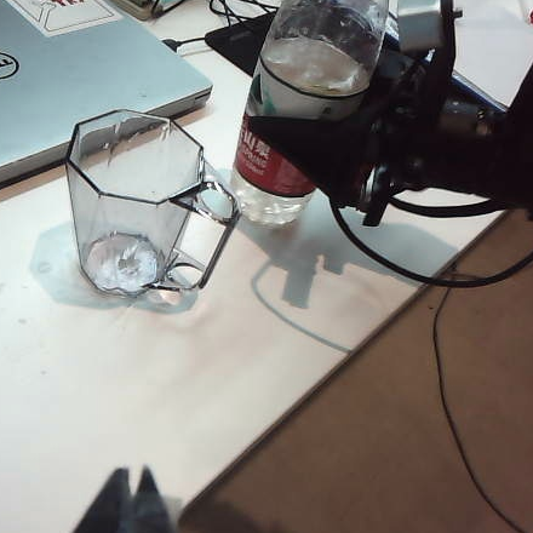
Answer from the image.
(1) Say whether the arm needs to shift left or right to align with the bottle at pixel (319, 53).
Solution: In this image, the bottle at pixel (319, 53) sits on the gripper's right.
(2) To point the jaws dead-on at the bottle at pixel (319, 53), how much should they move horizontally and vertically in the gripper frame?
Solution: The alignment correction needed for the bottle at pixel (319, 53) in the gripper frame is 0.086 m to the right and 0.032 m up.
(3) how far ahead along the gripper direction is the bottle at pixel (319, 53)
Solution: The remaining forward travel before the fingers are even with the bottle at pixel (319, 53) is 0.289 m.
